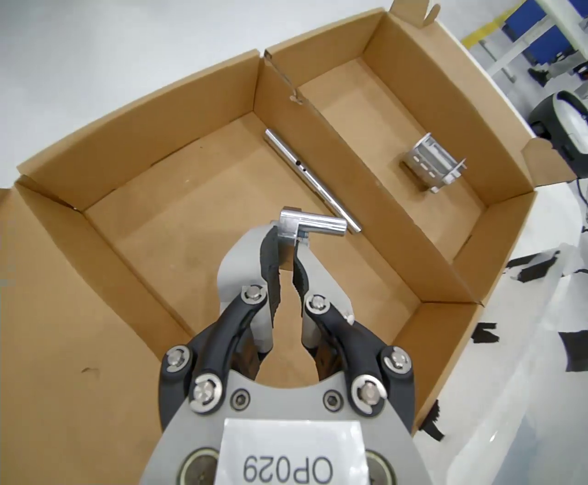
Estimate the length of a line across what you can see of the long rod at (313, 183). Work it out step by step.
Physical size ≈ 15.2 cm
Endpoints: (265, 130), (359, 232)
Apparent size = √((359 − 265)² + (232 − 130)²) = 139 px
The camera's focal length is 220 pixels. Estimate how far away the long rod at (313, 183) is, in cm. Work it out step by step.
Distance = focal length × physical size ÷ apparent size = 220 × 15.2 ÷ 139 = 24.1 cm
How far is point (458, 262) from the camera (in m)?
0.271
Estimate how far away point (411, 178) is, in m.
0.294
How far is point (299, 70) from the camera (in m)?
0.246
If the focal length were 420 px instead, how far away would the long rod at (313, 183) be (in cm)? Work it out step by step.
Distance = focal length × physical size ÷ apparent size = 420 × 15.2 ÷ 139 = 45.9 cm
